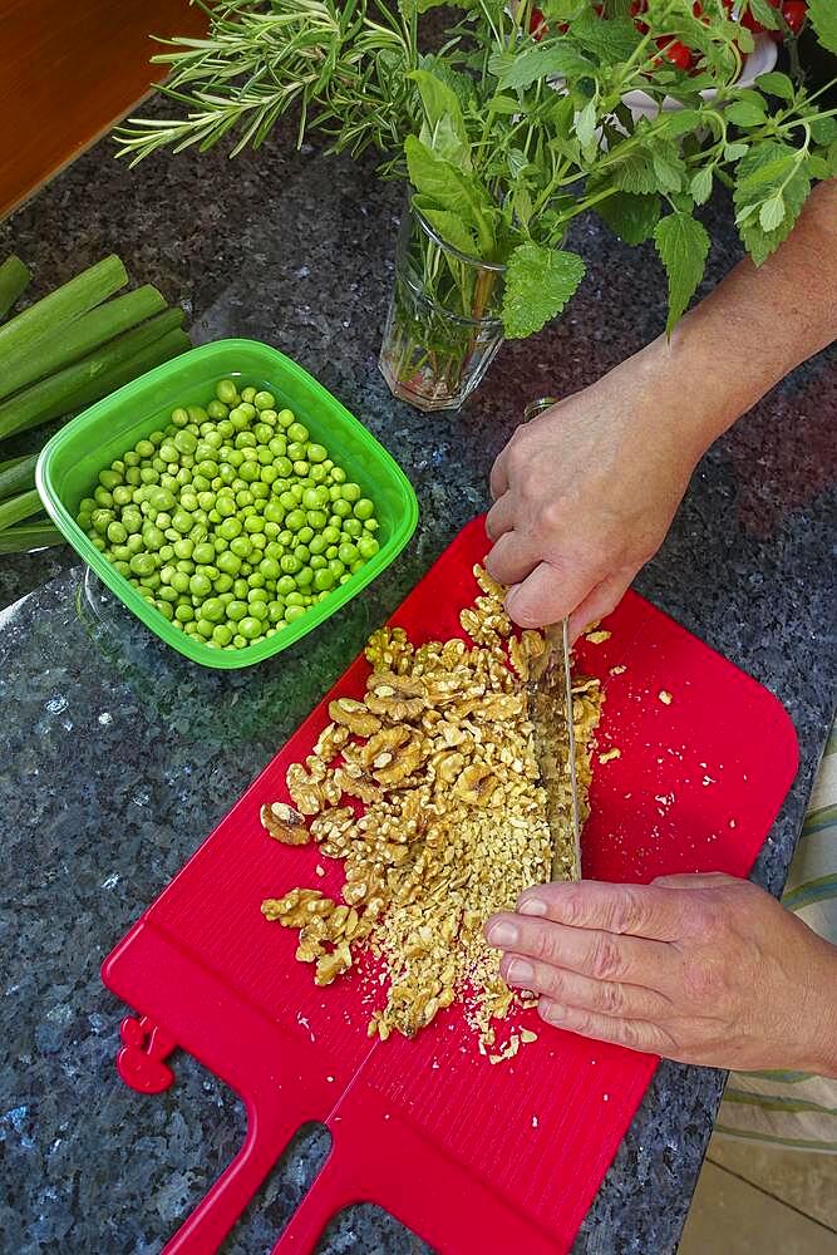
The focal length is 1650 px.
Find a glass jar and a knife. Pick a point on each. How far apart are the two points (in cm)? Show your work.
Glass jar: at (439, 320), depth ≈ 74.2 cm
Knife: at (550, 732), depth ≈ 76.2 cm
Difference across the image ≈ 19.3 cm
Depth difference = 76.2 − 74.2 = 2.0 cm
Total distance = √(difference across the image² + depth difference²) = √(19.3² + 2.0²) = 19.4 cm
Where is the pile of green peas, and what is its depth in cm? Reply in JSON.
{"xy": [231, 520], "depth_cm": 74.6}
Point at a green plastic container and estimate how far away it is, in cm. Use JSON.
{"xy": [195, 389], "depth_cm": 76.5}
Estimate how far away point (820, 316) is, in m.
0.70
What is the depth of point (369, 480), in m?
0.78
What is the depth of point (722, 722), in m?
0.80
